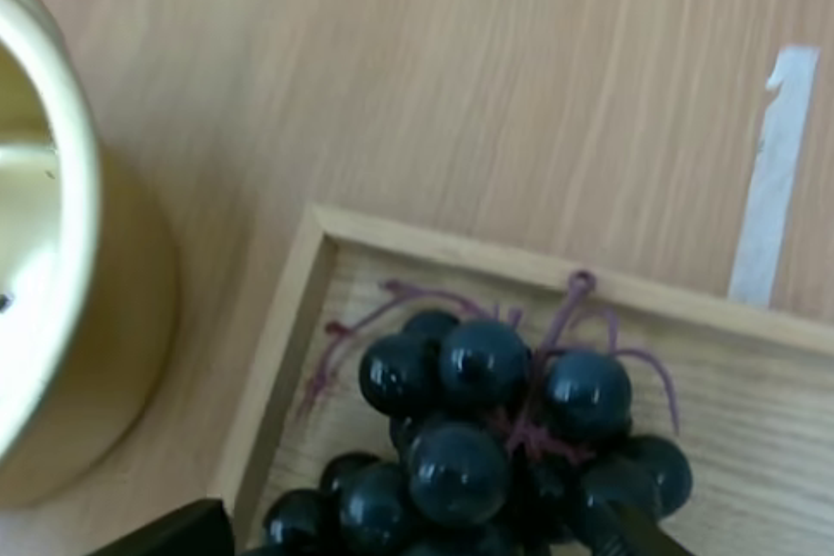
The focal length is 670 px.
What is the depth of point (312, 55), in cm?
23.1
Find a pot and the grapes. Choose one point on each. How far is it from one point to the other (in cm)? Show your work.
Pot: pixel (18, 274), depth ≈ 22.7 cm
Grapes: pixel (450, 513), depth ≈ 13.3 cm
Difference in the image plane ≈ 16.4 cm
Depth difference = 22.7 − 13.3 = 9.4 cm
Total distance = √(difference in the image plane² + depth difference²) = √(16.4² + 9.4²) = 18.9 cm
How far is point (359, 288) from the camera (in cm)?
20.3
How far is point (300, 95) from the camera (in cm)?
22.9
